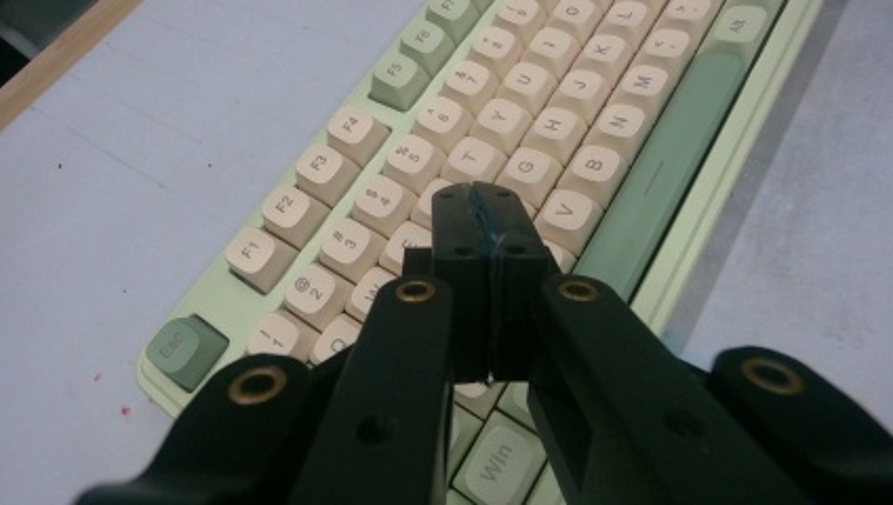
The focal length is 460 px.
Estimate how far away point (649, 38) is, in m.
0.163
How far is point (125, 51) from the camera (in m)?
0.300
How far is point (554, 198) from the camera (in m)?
0.143
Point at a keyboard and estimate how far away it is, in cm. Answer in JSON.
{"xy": [586, 102], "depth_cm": 15.7}
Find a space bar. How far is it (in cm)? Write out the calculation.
Position in the image: (618, 253)
Endpoints: (654, 130), (703, 155)
Apparent size = sqrt((703 - 654)^2 + (155 - 130)^2) = 55 px
True size: about 1.7 cm
Depth = focal length * true size / apparent size = 460 * 1.7 / 55 = 14.2 cm
